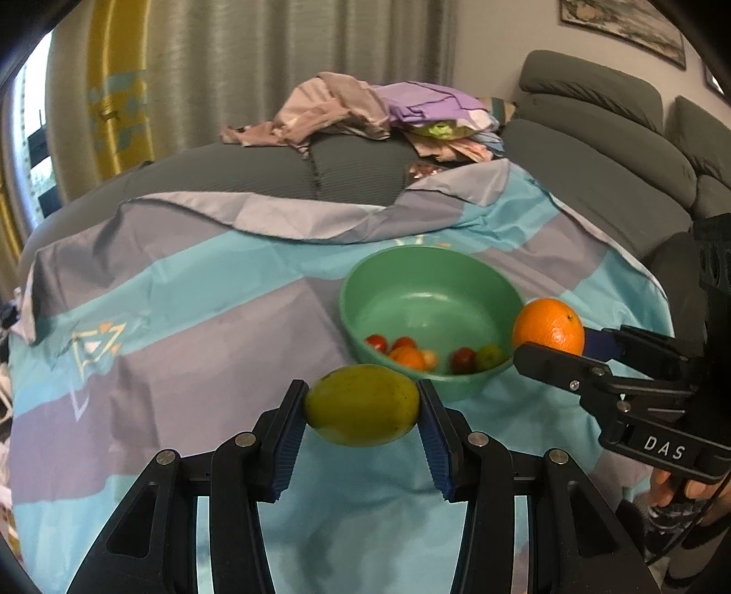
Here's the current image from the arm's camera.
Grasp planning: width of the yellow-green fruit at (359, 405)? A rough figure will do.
44 mm.
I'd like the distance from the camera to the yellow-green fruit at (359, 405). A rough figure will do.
96 mm.
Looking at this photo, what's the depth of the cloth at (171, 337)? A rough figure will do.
293 mm.
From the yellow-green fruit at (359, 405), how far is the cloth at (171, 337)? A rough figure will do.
311 mm.
